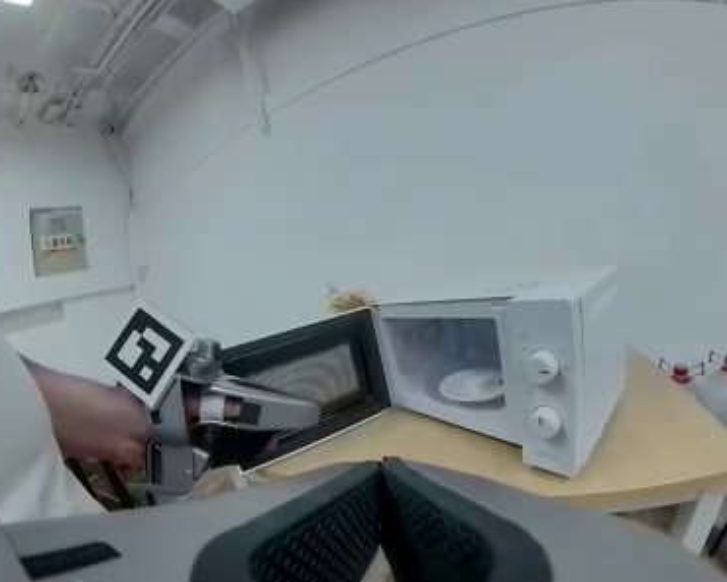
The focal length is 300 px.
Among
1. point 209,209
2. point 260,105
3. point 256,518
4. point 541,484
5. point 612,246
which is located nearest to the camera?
point 256,518

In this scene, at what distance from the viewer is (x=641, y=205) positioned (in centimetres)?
88.7

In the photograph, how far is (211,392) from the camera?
22.4cm

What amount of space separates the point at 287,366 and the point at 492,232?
0.998 m

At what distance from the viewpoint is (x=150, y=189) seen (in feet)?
7.288

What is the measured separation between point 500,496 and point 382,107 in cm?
159.5

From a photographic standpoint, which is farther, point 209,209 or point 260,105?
point 209,209

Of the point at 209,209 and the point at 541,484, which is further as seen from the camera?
the point at 209,209

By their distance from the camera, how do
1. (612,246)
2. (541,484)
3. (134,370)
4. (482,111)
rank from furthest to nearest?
(482,111), (612,246), (541,484), (134,370)

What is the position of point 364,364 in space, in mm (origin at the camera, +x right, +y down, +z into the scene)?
(1, 158, 624)

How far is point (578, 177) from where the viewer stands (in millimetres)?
997

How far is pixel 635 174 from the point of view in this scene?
2.913 feet

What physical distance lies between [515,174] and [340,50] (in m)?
1.182

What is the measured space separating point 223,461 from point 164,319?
14.9cm

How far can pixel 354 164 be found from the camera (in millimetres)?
1413

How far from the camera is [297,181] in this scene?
5.100ft

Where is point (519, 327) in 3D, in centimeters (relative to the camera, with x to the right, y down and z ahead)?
(18.9, 4.3, 33.1)

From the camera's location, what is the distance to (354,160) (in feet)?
4.633

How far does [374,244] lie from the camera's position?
1.388 metres

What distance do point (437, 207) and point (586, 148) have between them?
0.681m

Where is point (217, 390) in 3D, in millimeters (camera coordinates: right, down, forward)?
(-121, 80, 224)

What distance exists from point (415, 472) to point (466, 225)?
1243mm

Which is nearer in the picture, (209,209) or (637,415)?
(637,415)
